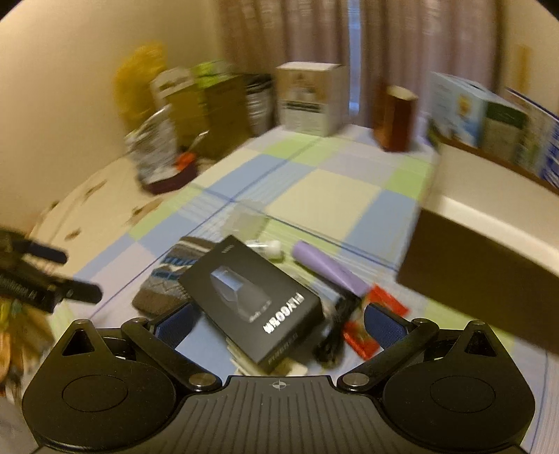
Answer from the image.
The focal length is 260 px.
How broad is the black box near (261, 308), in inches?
3.0 inches
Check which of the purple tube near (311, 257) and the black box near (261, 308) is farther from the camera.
The purple tube sits farther back.
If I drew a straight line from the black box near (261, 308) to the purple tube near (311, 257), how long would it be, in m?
Looks like 0.130 metres.
